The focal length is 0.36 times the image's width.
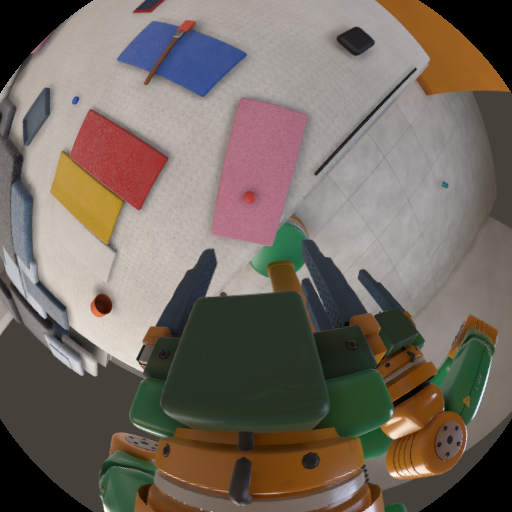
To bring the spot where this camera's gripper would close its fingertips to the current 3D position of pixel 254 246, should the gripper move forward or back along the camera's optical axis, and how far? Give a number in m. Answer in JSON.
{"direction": "forward", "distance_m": 0.249}

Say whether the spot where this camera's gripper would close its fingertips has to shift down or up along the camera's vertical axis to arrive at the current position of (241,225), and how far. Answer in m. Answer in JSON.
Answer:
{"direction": "up", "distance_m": 0.060}

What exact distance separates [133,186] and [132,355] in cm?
77.4

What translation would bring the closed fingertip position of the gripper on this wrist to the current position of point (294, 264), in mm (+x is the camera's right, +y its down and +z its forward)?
(224, 54, 890)

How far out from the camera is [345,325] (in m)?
0.074

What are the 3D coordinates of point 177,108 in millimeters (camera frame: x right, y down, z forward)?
(-159, -298, 261)

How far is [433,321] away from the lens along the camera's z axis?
1546 millimetres

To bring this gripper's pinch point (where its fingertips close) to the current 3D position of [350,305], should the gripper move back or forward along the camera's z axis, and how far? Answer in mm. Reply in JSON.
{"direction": "back", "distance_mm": 88}

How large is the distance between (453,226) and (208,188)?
8.430ft

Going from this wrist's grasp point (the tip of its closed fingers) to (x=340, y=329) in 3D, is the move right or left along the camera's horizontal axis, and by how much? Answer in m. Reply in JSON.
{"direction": "right", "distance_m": 0.029}

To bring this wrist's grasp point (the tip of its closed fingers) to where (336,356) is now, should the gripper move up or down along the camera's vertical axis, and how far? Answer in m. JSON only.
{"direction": "down", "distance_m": 0.036}

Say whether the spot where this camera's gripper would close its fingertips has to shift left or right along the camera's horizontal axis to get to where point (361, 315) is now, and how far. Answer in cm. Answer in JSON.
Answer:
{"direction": "right", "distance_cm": 4.7}

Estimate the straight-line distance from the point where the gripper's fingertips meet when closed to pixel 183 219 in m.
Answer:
0.274

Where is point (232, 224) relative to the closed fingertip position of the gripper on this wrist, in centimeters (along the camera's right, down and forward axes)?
(-5.1, -6.2, 20.7)

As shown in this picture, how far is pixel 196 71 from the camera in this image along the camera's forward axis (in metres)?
0.214

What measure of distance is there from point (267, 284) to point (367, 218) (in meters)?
0.906

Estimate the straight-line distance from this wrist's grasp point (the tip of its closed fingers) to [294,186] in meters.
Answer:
0.248

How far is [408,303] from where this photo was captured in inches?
66.43

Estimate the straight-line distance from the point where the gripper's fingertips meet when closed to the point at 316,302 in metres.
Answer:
0.090

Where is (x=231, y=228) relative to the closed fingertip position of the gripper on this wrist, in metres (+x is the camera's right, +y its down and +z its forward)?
(-0.054, -0.054, 0.211)
